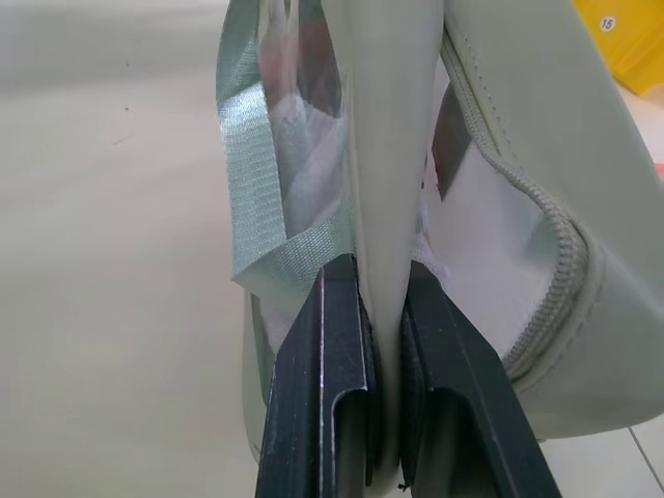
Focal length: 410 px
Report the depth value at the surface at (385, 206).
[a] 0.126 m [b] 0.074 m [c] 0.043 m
b
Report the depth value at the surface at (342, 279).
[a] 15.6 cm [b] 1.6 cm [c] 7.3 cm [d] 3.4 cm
c
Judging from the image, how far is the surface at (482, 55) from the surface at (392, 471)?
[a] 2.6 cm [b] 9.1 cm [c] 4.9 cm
b
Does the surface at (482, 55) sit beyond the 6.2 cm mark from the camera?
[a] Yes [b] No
a
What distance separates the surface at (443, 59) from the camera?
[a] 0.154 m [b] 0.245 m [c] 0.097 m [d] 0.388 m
c
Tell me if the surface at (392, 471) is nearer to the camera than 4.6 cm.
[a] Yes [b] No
b
